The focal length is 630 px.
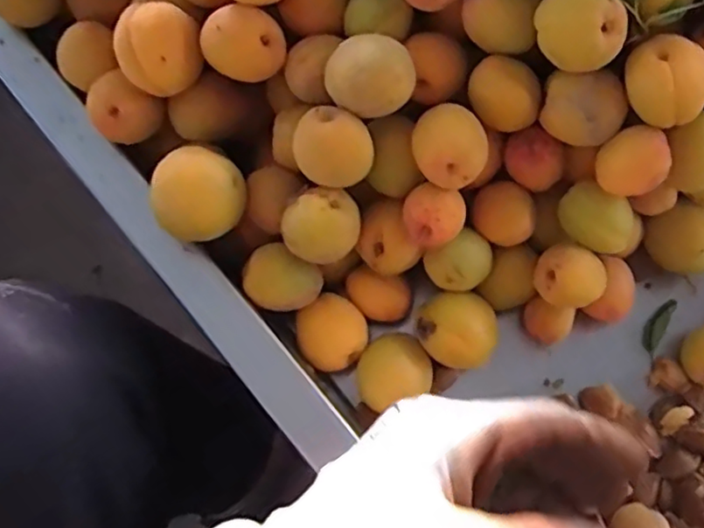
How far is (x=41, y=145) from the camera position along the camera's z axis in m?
0.860

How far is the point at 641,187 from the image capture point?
0.295 metres

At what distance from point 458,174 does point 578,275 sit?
0.084m

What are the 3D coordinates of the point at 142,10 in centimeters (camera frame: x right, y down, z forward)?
(-9.8, -12.2, 31.7)

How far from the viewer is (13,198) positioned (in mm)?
862

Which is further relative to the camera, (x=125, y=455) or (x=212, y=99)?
(x=212, y=99)

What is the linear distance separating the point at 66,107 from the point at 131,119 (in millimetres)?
40

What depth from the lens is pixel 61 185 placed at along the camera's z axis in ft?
2.818

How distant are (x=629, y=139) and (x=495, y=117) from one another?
0.219ft

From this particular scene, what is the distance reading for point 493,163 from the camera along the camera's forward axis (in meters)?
0.333

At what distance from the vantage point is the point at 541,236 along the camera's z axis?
0.344 metres

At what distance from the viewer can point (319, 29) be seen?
1.070 ft

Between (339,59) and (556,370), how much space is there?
0.720 feet

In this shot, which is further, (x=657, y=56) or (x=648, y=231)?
(x=648, y=231)

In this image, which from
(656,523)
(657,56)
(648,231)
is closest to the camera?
(657,56)

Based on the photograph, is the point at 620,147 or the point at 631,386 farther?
the point at 631,386

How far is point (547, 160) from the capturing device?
312 mm

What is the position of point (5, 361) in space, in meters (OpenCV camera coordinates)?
(-0.133, 0.038, 0.276)

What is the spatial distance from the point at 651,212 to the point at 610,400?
110mm

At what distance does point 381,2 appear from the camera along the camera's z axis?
0.312 m

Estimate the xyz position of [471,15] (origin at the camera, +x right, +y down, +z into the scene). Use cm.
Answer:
(5.9, -12.2, 29.7)

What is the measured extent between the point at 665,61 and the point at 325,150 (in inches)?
6.39

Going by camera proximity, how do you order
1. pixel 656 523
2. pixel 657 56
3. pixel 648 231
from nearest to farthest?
pixel 657 56 < pixel 656 523 < pixel 648 231
